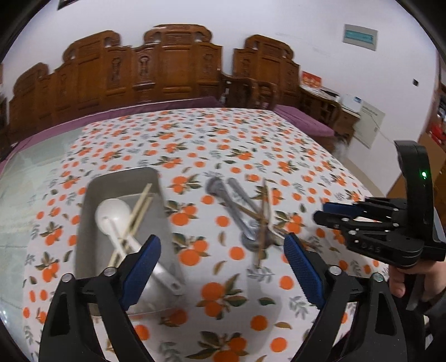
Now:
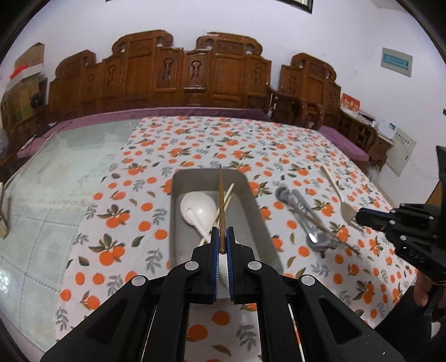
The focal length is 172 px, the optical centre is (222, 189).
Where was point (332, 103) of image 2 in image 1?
[291, 81]
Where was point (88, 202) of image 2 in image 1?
[34, 222]
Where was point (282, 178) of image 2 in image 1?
[217, 167]
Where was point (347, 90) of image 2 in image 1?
[307, 69]
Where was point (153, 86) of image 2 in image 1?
[103, 88]
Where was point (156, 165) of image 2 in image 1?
[88, 174]
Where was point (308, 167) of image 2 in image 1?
[253, 150]
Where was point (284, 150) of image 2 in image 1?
[225, 135]
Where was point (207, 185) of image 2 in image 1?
[129, 188]
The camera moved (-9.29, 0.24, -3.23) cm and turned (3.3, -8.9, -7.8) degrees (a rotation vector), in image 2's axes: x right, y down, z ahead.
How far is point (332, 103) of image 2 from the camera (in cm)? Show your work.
In image 1: (291, 81)
Lens distortion: too large to triangulate
Depth by eye ≈ 128.2 cm
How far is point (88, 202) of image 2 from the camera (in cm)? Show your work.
In image 1: (34, 222)
Lens distortion: too large to triangulate
Depth by eye ≈ 26.8 cm
